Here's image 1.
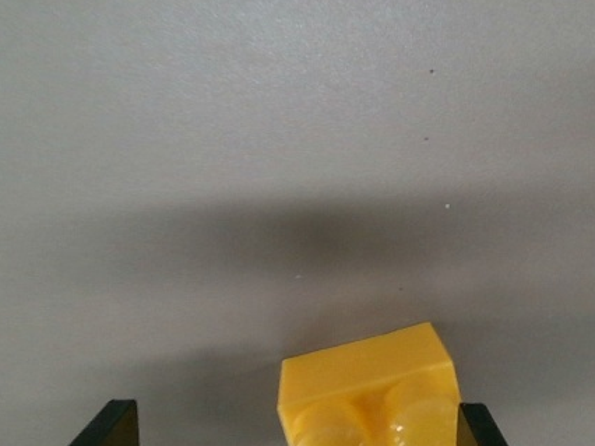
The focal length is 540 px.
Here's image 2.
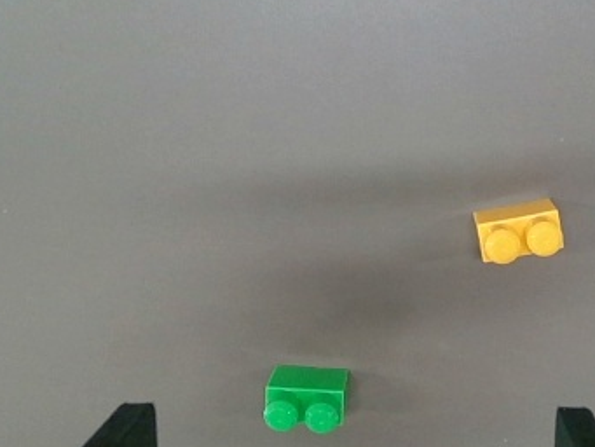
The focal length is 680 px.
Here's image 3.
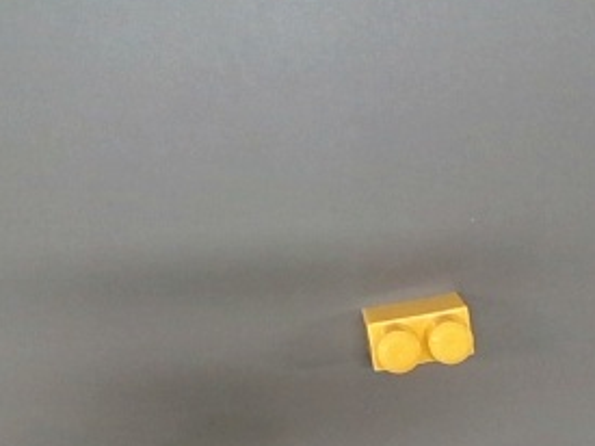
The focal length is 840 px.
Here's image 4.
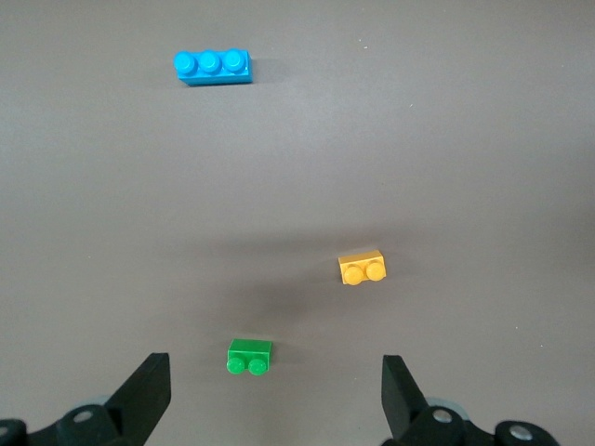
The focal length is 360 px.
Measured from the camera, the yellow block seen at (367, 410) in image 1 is 7 in away.
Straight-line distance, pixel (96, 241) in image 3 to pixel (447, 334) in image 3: 9 in.
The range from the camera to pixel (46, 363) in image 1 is 9 in.
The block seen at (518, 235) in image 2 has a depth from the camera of 19 in.
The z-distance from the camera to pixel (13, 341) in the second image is 25 in.
